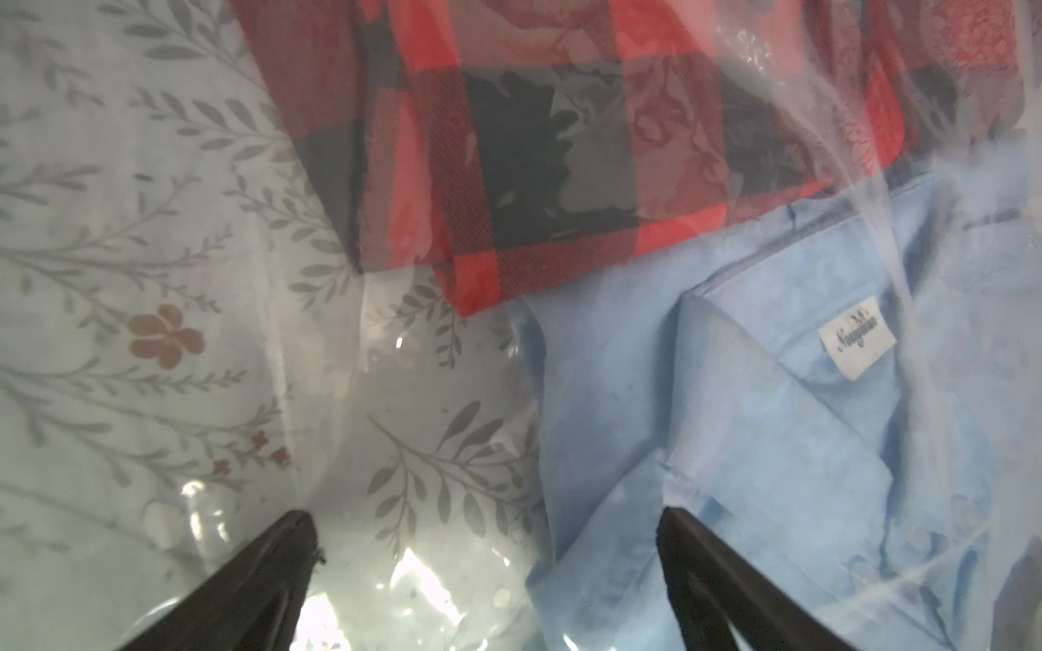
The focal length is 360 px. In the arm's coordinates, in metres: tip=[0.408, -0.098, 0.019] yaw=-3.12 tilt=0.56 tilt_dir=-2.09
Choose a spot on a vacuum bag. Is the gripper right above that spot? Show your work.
Vacuum bag: at (451, 581)
Where the gripper would land: (482, 504)
Error right in the picture ≈ -0.009 m
Error up in the picture ≈ -0.020 m
Picture right, in the arm's axes = (cos(yaw), sin(yaw)) = (cos(-3.12), sin(-3.12)) = (-1.000, -0.022)
Picture up, in the arm's axes = (-sin(yaw), cos(yaw)) = (0.022, -1.000)
Move = error right · picture right + error up · picture up = -0.009 · (-1.000, -0.022) + (-0.020) · (0.022, -1.000) = (0.009, 0.020) m
Target = tip + move = (0.408, -0.098) + (0.009, 0.020) = (0.417, -0.078) m
Distance to move = √(0.009² + 0.020²) = 0.022 m
Lined up (within 0.02 m)? 0.022 ≥ 0.02, so no
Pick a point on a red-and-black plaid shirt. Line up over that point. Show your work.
Red-and-black plaid shirt: at (563, 168)
Where the gripper would land: (482, 504)
Error right in the picture ≈ 0.022 m
Error up in the picture ≈ 0.092 m
Picture right, in the arm's axes = (cos(yaw), sin(yaw)) = (cos(-3.12), sin(-3.12)) = (-1.000, -0.022)
Picture up, in the arm's axes = (-sin(yaw), cos(yaw)) = (0.022, -1.000)
Move = error right · picture right + error up · picture up = 0.022 · (-1.000, -0.022) + 0.092 · (0.022, -1.000) = (-0.020, -0.092) m
Target = tip + move = (0.408, -0.098) + (-0.020, -0.092) = (0.388, -0.190) m
Distance to move = √((-0.020)² + (-0.092)²) = 0.094 m
Lined up before moving (within 0.02 m)? 0.094 ≥ 0.02, so no
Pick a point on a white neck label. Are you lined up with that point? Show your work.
White neck label: at (857, 342)
Where the gripper would land: (482, 504)
Error right in the picture ≈ 0.136 m
Error up in the picture ≈ 0.043 m
Picture right, in the arm's axes = (cos(yaw), sin(yaw)) = (cos(-3.12), sin(-3.12)) = (-1.000, -0.022)
Picture up, in the arm's axes = (-sin(yaw), cos(yaw)) = (0.022, -1.000)
Move = error right · picture right + error up · picture up = 0.136 · (-1.000, -0.022) + 0.043 · (0.022, -1.000) = (-0.135, -0.046) m
Target = tip + move = (0.408, -0.098) + (-0.135, -0.046) = (0.273, -0.144) m
Distance to move = √((-0.135)² + (-0.046)²) = 0.143 m
Lined up (within 0.02 m)? 0.143 ≥ 0.02, so no
